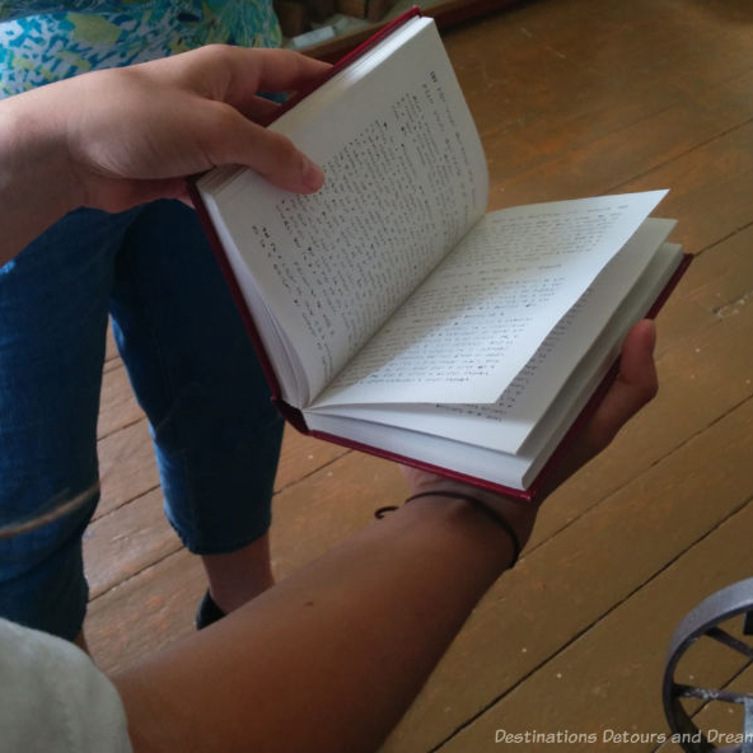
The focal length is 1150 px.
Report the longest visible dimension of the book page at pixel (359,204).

15.9 cm

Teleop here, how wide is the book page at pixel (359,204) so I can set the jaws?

10.9 cm

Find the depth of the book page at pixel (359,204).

51.6 cm

